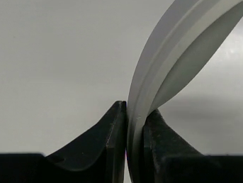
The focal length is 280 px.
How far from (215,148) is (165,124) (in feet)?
0.868

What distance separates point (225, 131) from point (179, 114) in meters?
0.061

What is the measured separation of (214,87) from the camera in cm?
34.8

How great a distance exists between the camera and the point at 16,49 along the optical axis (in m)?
0.389

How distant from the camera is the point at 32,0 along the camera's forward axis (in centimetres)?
39.1

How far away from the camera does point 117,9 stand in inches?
14.70

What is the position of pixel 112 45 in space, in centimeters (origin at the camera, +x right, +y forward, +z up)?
(-1.2, 37.0, 6.1)

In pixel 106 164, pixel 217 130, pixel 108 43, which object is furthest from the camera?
pixel 108 43

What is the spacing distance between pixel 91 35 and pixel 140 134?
0.282 meters

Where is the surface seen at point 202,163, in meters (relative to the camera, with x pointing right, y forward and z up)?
(0.010, 0.034, -0.009)

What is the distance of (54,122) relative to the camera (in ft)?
1.228

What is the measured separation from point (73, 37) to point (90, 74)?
56 mm

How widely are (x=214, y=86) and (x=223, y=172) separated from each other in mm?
334

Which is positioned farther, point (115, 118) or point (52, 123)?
point (52, 123)

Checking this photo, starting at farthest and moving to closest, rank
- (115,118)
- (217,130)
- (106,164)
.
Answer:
(217,130)
(115,118)
(106,164)

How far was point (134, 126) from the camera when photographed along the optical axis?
11.4 centimetres

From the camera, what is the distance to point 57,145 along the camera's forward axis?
37.1cm

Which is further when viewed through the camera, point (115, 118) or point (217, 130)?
point (217, 130)

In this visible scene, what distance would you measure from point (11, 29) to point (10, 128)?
0.135 metres

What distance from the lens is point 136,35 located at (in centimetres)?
36.7

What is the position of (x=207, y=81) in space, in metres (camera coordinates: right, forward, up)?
(0.112, 0.350, 0.012)

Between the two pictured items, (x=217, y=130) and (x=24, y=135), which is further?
(x=24, y=135)

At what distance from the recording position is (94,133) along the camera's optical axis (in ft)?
0.326
